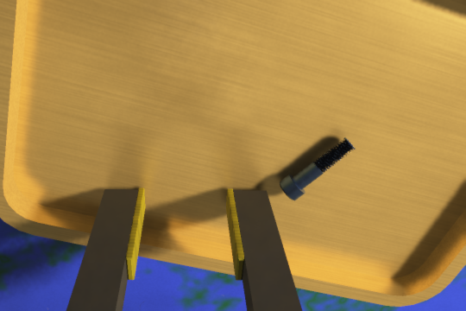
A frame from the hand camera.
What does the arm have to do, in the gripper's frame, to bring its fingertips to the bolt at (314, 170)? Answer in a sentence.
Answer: I'd say 0.048m to the right, 0.016m up and 0.005m back.
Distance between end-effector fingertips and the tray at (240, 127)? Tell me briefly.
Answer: Estimated at 0.036m.
